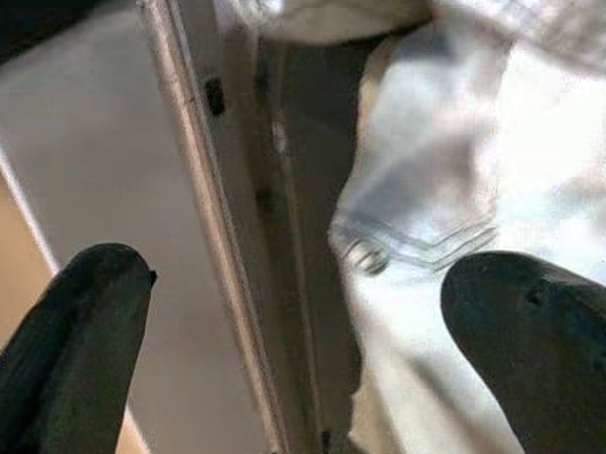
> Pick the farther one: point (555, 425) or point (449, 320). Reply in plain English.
Point (449, 320).
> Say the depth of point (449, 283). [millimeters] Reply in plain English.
The depth is 107mm.
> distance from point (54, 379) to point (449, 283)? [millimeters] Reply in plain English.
Looks like 74mm.
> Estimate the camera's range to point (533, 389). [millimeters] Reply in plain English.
Depth: 85mm.
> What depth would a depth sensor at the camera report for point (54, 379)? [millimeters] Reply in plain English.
The camera is 61mm from point (54, 379).
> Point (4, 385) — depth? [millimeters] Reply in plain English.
Looks like 59mm.
